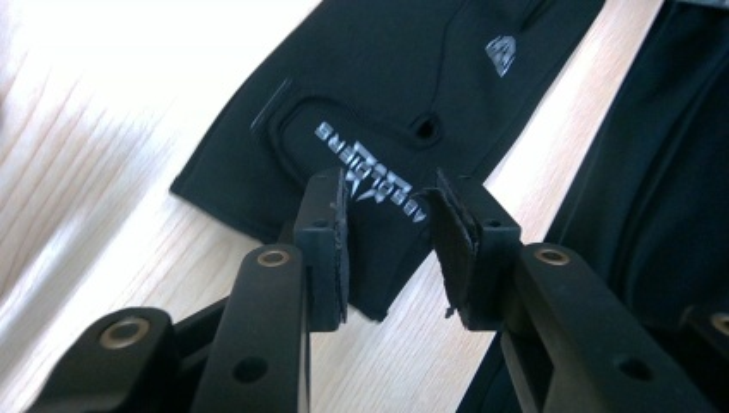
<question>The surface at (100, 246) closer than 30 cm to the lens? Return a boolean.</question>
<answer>true</answer>
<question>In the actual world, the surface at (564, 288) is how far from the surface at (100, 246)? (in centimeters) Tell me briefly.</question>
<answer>approx 15.4 cm</answer>
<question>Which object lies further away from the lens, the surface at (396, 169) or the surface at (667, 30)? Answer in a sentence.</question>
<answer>It would be the surface at (667, 30).</answer>
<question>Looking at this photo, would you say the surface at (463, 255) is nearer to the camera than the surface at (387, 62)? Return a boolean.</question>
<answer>true</answer>
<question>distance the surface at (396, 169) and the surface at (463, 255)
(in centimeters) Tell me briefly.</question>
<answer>Best guess: 7.8 cm.</answer>
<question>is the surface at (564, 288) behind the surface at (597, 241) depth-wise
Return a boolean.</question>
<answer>false</answer>
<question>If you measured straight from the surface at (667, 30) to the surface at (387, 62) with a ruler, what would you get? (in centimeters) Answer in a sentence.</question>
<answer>It comes to 20.8 cm.</answer>
